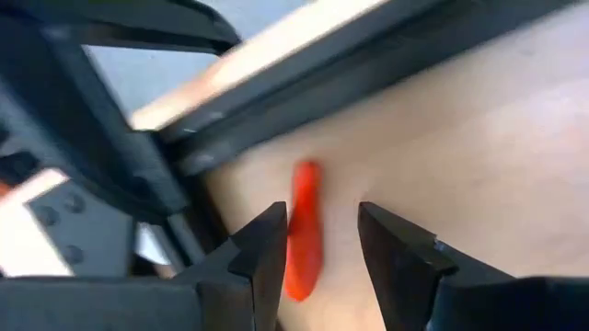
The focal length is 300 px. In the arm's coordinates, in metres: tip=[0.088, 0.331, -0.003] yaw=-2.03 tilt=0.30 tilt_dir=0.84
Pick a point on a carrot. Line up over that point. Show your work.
Carrot: at (306, 233)
Spot straight below the gripper: (325, 218)
Gap right in the picture ≈ -0.005 m
Gap up in the picture ≈ -0.005 m
Picture right, in the arm's axes = (cos(yaw), sin(yaw)) = (cos(-2.03), sin(-2.03)) = (-0.443, -0.896)
Picture up, in the arm's axes = (-sin(yaw), cos(yaw)) = (0.896, -0.443)
Move = gap right * picture right + gap up * picture up = -0.005 * (-0.443, -0.896) + (-0.005) * (0.896, -0.443) = (-0.002, 0.007) m
Goal = tip + move = (0.088, 0.331) + (-0.002, 0.007) = (0.086, 0.338) m
Distance to move = sqrt((-0.002)^2 + 0.007^2) = 0.007 m
Lined up already (within 0.02 m)? 0.007 < 0.02, so yes
